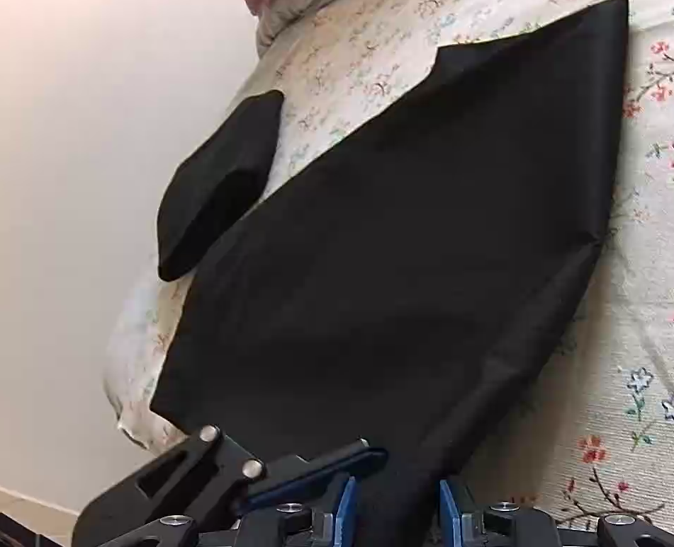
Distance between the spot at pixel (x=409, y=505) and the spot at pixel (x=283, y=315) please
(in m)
About 0.233 m.
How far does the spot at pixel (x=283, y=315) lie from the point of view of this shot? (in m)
About 0.369 m.
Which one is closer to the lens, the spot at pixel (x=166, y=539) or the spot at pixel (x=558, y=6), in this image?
The spot at pixel (x=166, y=539).
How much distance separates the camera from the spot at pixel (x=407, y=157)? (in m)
About 0.326 m.
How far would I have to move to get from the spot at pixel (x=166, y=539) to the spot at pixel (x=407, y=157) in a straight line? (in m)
About 0.284 m.
